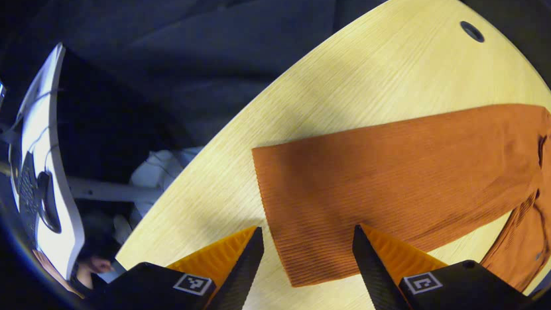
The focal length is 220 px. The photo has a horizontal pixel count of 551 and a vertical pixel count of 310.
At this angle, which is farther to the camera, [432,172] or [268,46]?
[268,46]

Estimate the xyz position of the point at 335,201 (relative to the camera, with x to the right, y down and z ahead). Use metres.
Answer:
(0.045, 0.041, 0.154)

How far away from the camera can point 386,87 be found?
0.166 m

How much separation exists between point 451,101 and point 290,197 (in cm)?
19.6

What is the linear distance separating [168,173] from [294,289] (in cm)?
94.9

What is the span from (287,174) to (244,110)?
70 mm

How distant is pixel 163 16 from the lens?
34.2cm

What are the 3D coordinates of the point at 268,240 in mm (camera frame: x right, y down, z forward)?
(-8, 77, 156)

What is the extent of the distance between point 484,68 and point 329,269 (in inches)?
13.26

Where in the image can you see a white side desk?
(65, 216)

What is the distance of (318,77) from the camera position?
0.569ft

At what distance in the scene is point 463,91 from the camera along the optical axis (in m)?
0.156

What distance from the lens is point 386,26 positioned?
6.97 inches

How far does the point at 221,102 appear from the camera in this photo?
779mm

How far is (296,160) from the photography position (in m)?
0.162

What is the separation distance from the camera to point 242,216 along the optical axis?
0.159 meters

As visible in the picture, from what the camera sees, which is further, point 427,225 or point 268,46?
point 268,46

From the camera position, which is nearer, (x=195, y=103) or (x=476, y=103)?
(x=476, y=103)
